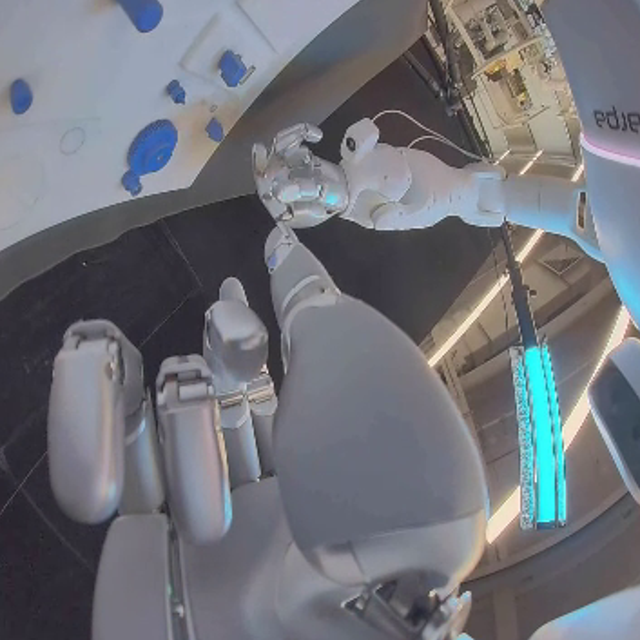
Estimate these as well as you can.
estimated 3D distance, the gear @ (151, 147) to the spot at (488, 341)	372.5cm
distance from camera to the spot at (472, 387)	280.4cm
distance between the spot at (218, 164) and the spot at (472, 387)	337.1cm
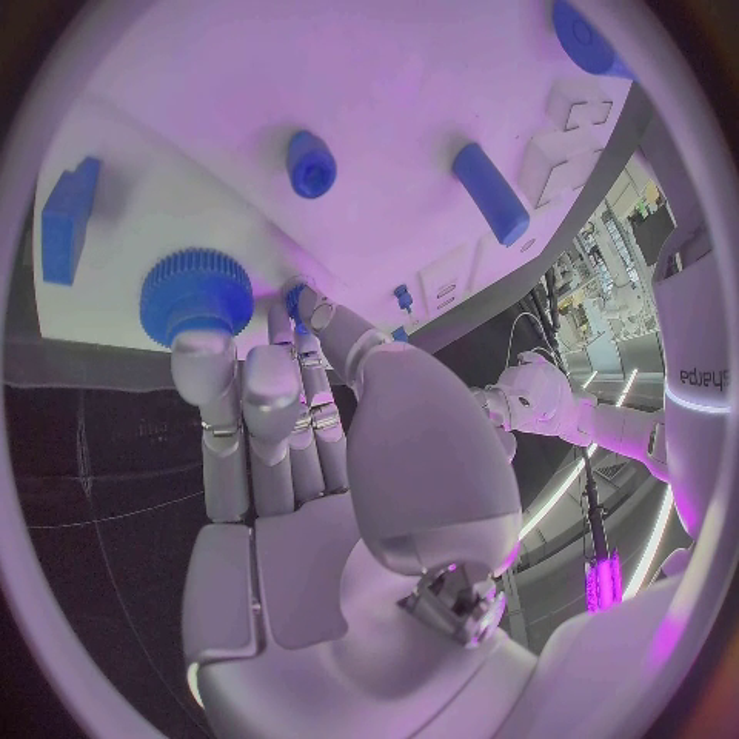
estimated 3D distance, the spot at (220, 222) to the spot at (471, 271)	23.8cm
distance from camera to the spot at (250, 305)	10.1cm
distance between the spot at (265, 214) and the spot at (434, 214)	8.7cm
